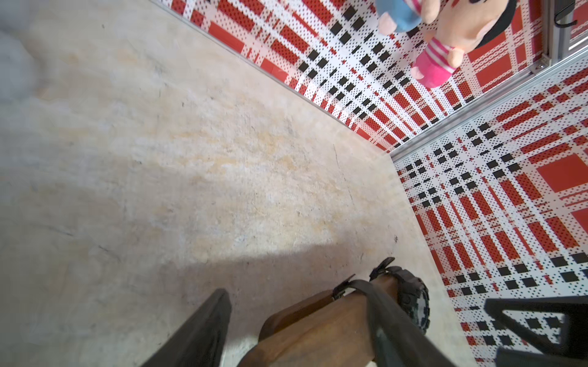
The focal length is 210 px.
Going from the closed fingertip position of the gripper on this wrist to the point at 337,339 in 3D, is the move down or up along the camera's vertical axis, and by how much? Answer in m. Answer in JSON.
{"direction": "down", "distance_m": 0.060}

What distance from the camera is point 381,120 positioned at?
670 mm

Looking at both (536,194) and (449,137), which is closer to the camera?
(536,194)

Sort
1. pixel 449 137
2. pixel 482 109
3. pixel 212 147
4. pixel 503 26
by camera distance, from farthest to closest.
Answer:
1. pixel 449 137
2. pixel 482 109
3. pixel 503 26
4. pixel 212 147

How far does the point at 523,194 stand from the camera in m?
0.551

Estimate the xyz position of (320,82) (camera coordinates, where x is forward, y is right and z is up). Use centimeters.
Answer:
(53.6, 6.1, 24.1)

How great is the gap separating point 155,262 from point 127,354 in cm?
5.6

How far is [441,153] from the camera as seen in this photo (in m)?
0.713

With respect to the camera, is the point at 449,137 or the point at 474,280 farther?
the point at 449,137

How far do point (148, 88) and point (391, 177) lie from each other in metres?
0.643

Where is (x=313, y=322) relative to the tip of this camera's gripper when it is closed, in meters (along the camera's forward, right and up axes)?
(0.055, 0.012, -0.045)

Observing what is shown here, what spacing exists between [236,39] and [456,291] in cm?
85.0

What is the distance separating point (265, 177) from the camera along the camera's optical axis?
29.6cm

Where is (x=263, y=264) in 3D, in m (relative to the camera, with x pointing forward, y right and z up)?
(0.236, -0.038, -0.089)

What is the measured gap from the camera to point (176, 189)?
0.208m

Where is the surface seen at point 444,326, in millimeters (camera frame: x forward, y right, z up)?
(462, 329, -304)

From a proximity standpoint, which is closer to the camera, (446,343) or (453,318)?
(446,343)

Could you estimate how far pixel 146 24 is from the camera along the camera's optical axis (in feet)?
0.908

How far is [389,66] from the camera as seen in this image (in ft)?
1.714

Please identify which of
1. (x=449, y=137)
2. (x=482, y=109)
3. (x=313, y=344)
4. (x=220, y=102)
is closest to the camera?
(x=313, y=344)

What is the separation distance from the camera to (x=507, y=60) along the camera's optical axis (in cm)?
53.6

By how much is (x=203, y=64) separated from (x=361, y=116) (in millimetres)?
478

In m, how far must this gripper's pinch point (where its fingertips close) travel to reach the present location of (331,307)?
0.095

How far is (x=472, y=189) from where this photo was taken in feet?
2.076

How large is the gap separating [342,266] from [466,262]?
0.526 metres

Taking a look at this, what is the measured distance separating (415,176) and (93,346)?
85.4 cm

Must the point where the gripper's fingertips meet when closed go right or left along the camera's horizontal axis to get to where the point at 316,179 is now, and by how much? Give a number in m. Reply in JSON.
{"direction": "right", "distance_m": 0.036}
